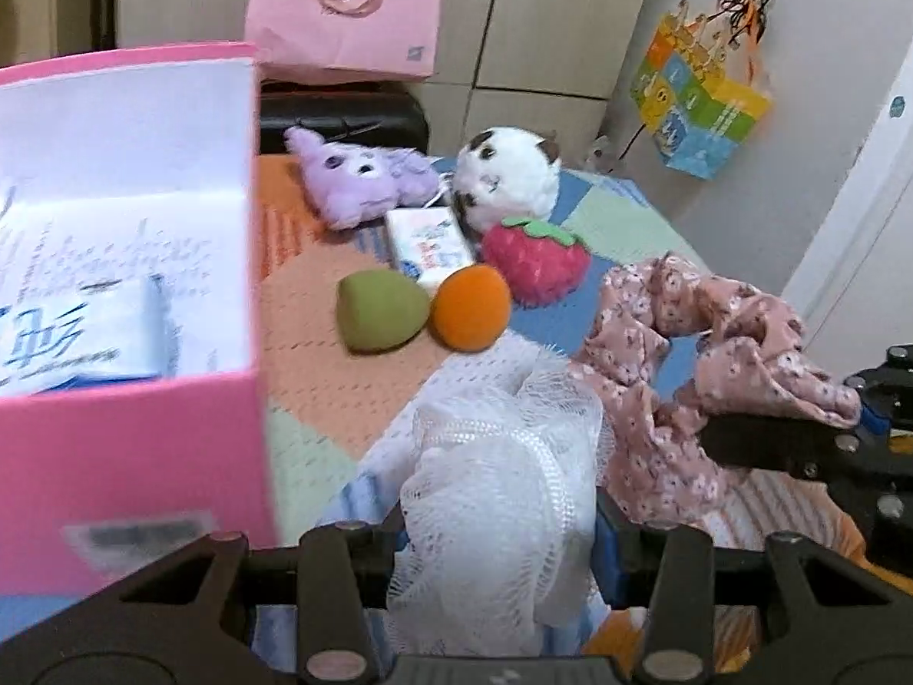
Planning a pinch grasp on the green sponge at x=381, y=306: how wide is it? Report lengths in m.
Around 0.046 metres across.
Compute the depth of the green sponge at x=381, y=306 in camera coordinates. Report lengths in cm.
Roughly 26.4 centimetres.
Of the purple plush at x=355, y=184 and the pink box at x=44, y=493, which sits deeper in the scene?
The purple plush.
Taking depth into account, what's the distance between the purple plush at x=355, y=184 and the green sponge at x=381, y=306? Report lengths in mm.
Approximately 112 millimetres.
